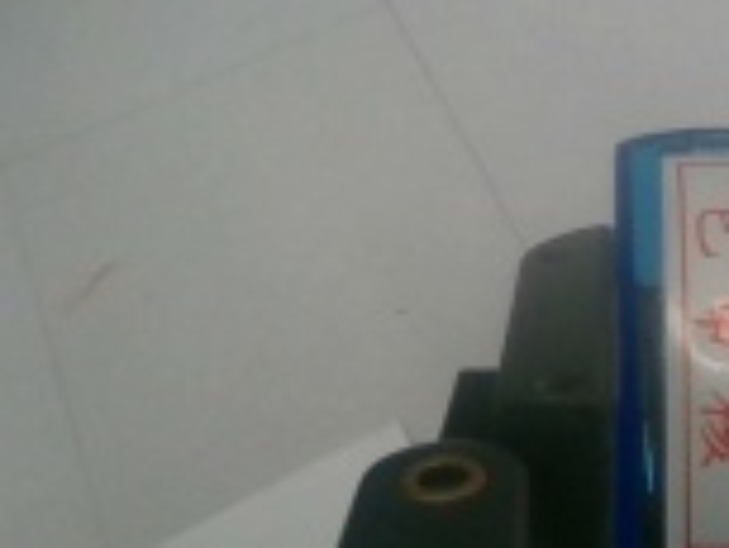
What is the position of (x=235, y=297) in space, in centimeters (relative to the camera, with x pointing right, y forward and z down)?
(-2.4, 21.9, 0.5)

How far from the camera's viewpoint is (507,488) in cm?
7.0

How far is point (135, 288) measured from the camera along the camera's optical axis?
8.91 inches

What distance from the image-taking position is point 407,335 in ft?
0.671

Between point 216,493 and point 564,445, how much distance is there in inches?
5.27

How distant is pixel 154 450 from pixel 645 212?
0.137m

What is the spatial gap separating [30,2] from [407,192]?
0.373 feet

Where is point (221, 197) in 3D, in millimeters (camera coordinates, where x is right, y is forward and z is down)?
(-28, 232, -16)

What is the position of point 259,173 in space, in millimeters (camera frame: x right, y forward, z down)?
(-21, 233, -21)

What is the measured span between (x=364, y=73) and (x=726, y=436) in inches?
6.62

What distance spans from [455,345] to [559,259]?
101mm

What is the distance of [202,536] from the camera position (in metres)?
0.197

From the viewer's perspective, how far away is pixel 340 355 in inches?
8.13

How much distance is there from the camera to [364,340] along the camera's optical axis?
0.207 metres

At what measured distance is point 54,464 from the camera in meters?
0.212

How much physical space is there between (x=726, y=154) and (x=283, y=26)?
0.562ft

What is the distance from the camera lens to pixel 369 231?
0.218 m

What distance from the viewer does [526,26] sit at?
9.19 inches
